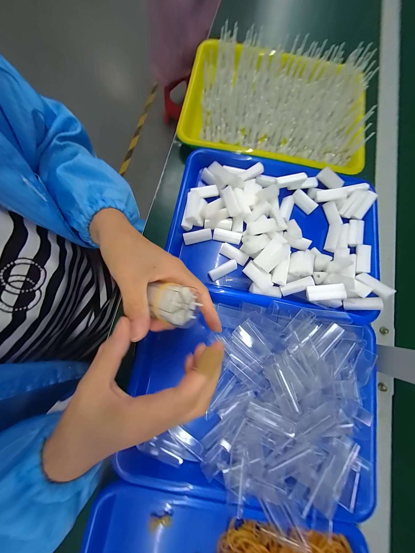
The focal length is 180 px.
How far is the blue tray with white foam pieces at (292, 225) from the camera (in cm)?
29.8
